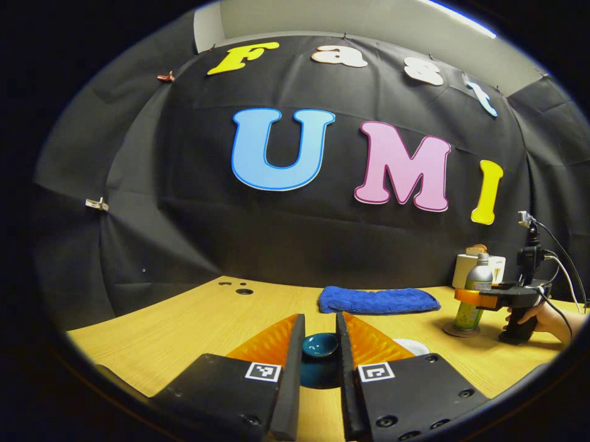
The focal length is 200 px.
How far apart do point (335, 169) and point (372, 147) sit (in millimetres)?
153

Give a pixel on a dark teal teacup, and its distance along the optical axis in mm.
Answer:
(319, 373), 81 mm

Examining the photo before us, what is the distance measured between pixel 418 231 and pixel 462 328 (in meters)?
0.425

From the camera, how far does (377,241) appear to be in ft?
1.975

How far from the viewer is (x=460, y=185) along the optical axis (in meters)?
0.536

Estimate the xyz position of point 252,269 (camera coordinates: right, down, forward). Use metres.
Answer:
(-0.149, 0.187, 0.654)

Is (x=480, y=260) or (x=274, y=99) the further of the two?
(x=274, y=99)

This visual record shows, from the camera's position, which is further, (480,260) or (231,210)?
(231,210)

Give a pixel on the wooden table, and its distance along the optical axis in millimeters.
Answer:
[185, 325], 285 millimeters

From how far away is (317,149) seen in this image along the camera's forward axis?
57.6 centimetres

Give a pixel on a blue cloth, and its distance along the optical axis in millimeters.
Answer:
(378,300), 476 millimeters

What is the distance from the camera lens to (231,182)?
1.986 feet

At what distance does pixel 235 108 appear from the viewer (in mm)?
573

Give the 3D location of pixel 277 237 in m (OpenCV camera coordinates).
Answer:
(-0.057, 0.059, 0.627)

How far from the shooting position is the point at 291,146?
22.86 inches

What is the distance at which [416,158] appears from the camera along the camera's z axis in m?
0.548

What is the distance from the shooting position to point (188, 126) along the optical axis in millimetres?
584

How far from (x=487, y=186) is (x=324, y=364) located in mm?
904

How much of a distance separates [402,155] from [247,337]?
715 mm

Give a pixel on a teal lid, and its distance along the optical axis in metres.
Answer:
(320, 345), 0.104 metres
